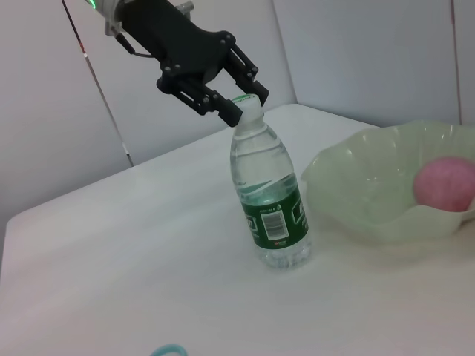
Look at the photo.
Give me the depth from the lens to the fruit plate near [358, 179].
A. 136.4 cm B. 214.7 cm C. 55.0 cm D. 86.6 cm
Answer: C
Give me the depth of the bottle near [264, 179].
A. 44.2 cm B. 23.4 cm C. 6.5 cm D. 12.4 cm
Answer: A
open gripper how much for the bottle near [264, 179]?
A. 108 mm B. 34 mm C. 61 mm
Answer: C
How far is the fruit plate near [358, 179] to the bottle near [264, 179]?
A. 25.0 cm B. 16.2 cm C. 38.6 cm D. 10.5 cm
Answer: B
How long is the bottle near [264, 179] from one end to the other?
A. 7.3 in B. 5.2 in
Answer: A
